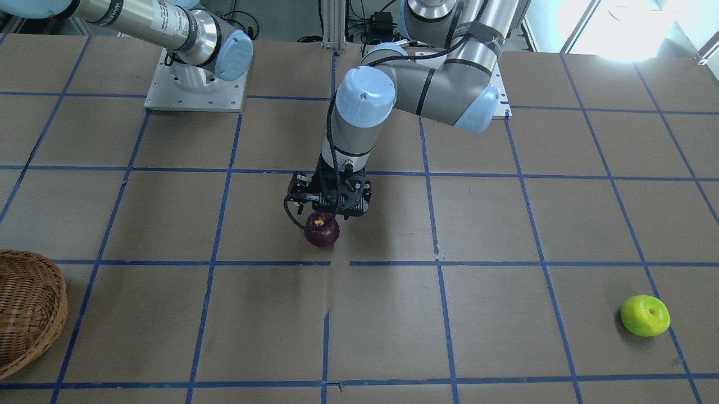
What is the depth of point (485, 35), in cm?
56.7
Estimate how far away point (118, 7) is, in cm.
64.6
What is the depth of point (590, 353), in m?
0.78
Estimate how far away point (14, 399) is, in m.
0.69
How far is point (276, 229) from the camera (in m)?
0.89
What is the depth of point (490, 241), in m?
0.90
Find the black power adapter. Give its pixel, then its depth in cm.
(380, 25), 223.1 cm
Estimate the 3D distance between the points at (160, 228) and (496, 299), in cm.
75.1
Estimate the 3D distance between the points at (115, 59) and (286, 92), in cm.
51.8
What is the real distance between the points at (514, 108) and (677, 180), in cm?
44.5
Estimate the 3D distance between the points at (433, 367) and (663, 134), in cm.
92.9
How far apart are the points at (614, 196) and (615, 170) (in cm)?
7.7
